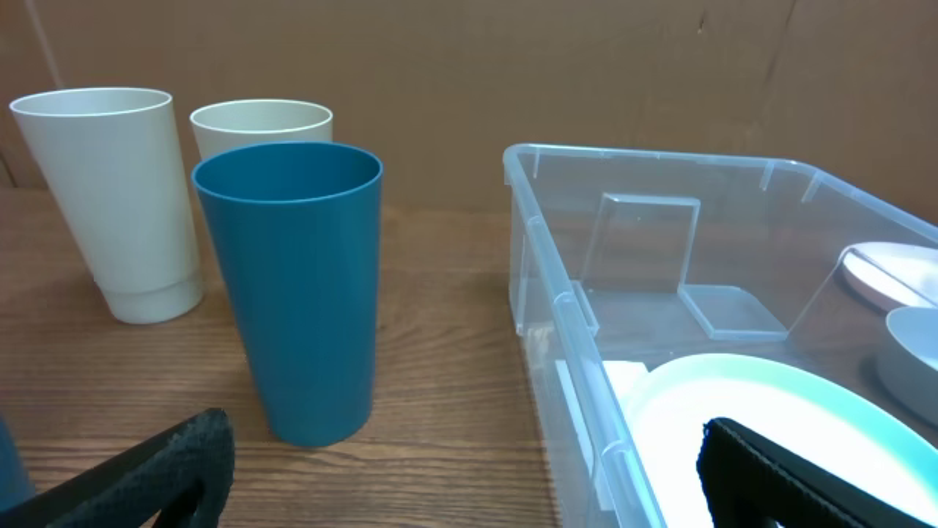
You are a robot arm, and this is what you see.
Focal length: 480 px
How much left-right adjustment before the fingers are lined up with the container seen at (682, 250) (mm)? 203 mm right
How far forward must the end effector still travel before its fingertips come level with the container seen at (682, 250) (mm)? 346 mm
